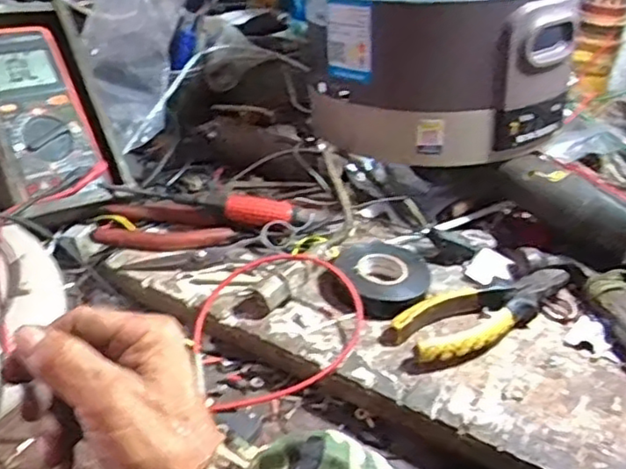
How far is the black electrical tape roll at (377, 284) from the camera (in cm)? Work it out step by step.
Edges: (351, 245), (396, 315)
Real size parallel to the image plane ~ 6.4 cm
Size in pixels = sqrt((396 - 351)**2 + (315 - 245)**2) = 83 px
Focal length ~ 660 px
Distance from the camera = focal length * real size / size in pixels = 660 * 6.4 / 83 = 50.9 cm
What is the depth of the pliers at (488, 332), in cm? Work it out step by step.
Edges: (381, 340), (570, 278)
Real size parallel to the image plane ~ 14.7 cm
Size in pixels = sqrt((570 - 381)**2 + (340 - 278)**2) = 199 px
Distance from the camera = focal length * real size / size in pixels = 660 * 14.7 / 199 = 48.8 cm
